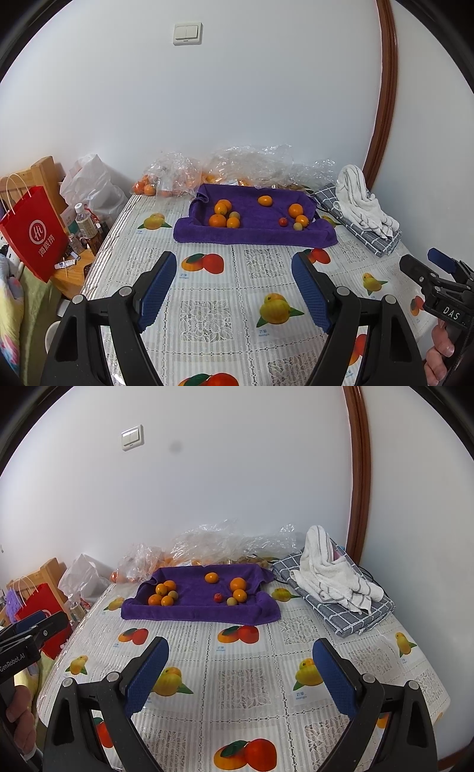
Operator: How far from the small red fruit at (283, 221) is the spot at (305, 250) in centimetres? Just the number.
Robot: 9.5
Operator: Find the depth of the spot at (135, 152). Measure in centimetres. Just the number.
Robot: 57.9
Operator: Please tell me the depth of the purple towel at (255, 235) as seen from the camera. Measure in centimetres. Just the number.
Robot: 38.9
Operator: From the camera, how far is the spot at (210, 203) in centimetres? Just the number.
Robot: 51.7
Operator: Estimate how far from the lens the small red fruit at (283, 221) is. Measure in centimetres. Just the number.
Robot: 45.3
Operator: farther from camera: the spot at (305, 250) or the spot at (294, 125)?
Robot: spot at (294, 125)
